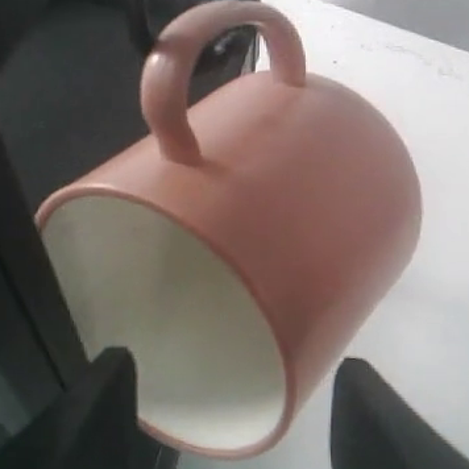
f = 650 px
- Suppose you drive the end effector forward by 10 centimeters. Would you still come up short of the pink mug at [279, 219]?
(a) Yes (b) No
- b
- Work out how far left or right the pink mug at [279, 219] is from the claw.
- 11 millimeters right.
